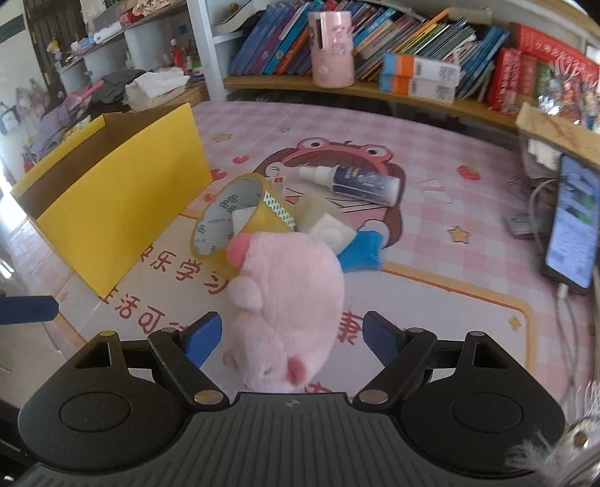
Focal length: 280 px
**Question:** Depth ordering question: pixel (x=405, y=248) in front of the pink plush pig at (x=285, y=300) relative to the camera? (Y/N)
**Answer:** N.

**Question:** Could you estimate how far pixel (x=520, y=310) is from the camera?
**Answer:** Approximately 192mm.

**Question:** Which has the larger distance to the camera, pixel (x=340, y=232) or pixel (x=431, y=341)?
**Answer:** Pixel (x=340, y=232).

